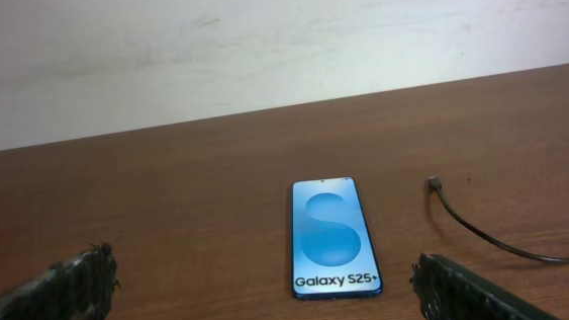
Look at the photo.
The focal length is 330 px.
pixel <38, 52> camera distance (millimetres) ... 517
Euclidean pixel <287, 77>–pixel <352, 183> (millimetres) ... 273
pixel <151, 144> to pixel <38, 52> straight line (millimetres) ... 237
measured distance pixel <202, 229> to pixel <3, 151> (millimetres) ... 501
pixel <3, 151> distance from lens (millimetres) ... 588
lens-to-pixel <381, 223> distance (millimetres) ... 340
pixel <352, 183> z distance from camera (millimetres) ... 397
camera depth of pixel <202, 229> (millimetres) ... 359
